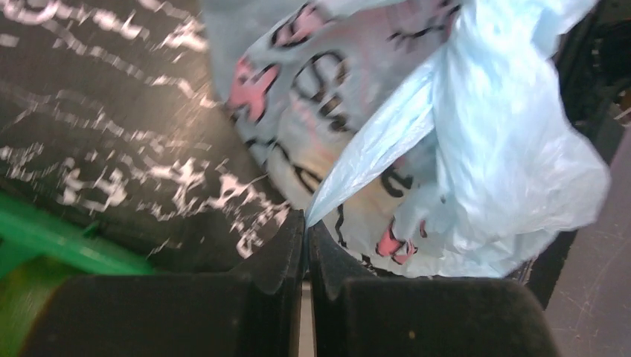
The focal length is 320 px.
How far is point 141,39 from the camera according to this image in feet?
0.759

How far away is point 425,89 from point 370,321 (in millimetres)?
109

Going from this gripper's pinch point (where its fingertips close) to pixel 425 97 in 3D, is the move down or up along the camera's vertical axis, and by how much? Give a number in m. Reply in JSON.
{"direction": "up", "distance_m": 0.049}

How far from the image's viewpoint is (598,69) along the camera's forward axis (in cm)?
35.2

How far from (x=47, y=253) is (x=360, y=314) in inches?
8.23

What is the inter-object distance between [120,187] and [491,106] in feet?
0.796

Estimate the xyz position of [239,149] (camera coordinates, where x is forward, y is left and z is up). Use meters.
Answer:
(0.260, 0.057, 0.026)

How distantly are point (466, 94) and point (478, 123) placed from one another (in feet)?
0.038

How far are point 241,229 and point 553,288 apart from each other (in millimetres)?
376

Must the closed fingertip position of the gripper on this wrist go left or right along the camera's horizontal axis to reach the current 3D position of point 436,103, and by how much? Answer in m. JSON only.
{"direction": "right", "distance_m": 0.050}

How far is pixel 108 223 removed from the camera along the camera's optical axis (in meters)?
0.238

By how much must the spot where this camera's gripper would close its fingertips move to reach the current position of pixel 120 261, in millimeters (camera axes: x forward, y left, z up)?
(40, 110, -30)

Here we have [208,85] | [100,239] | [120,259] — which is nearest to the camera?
[120,259]

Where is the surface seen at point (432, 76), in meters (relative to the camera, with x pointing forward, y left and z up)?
(0.120, -0.046, 0.040)

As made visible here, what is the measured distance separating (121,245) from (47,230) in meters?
0.068

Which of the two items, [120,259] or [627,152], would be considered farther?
[627,152]

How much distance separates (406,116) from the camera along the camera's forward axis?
0.121m

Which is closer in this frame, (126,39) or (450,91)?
(450,91)

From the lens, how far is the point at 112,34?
22.6 cm

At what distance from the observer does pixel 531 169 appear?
0.128 m

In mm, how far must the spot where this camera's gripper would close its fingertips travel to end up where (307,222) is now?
24

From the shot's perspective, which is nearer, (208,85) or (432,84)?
(432,84)

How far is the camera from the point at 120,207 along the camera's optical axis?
0.240m

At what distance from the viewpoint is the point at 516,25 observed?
0.112 m

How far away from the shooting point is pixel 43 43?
0.706ft

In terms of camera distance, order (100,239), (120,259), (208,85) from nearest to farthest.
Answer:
(120,259), (100,239), (208,85)

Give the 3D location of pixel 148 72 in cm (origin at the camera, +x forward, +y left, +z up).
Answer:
(23.5, 11.9, 8.0)
